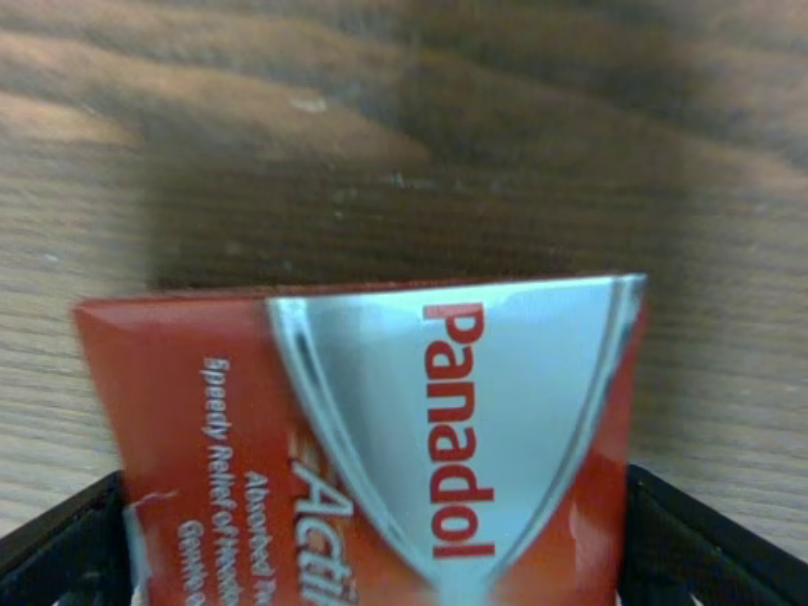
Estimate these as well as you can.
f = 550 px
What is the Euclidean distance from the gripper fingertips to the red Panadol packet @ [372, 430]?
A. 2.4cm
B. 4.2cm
A.

